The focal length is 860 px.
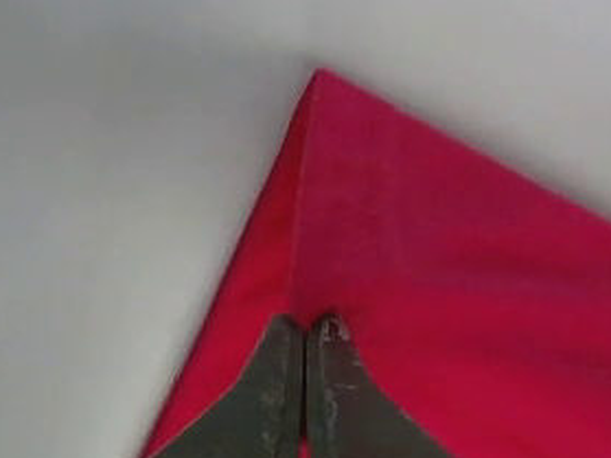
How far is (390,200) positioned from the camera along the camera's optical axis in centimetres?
22.3

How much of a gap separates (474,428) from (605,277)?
0.189ft

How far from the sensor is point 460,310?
0.759ft

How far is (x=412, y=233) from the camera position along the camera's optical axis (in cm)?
22.4

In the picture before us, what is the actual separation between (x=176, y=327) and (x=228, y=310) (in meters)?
0.01

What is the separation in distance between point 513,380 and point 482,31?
0.10 metres

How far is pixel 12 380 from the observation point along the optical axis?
0.22 metres

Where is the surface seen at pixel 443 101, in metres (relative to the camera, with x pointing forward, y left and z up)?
(0.230, -0.037, 0.035)

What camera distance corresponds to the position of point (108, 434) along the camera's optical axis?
0.764ft

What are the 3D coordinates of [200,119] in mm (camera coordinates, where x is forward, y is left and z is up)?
(216, 27, 28)

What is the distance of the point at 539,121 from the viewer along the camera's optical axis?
0.24 metres

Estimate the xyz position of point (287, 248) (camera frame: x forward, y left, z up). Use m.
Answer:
(0.223, 0.005, -0.005)

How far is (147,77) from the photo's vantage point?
21.0 cm

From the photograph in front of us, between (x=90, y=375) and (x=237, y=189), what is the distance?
0.208 feet

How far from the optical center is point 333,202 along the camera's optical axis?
21.9cm

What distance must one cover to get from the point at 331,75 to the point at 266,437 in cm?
14.3

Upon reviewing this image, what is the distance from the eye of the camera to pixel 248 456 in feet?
0.28

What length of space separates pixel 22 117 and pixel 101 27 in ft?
0.10
